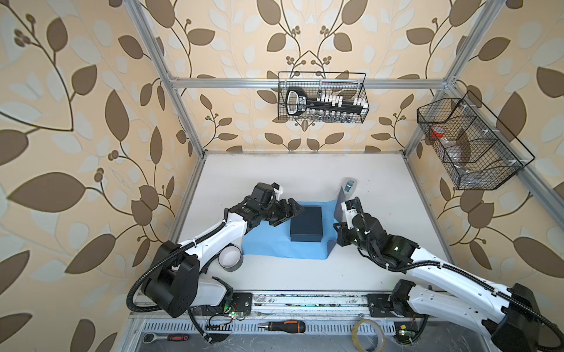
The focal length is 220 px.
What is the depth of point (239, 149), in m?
1.261
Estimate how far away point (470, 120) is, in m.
0.782
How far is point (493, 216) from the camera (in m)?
0.741
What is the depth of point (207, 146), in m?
1.245
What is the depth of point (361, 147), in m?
1.237
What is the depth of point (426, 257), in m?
0.522
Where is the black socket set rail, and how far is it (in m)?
(335, 106), 0.830 m
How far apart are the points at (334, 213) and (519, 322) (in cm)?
49.8
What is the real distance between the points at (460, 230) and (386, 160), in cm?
46.8
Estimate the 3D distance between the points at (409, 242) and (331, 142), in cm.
74.8
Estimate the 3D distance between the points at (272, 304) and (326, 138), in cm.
82.9
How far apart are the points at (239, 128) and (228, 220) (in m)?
0.685
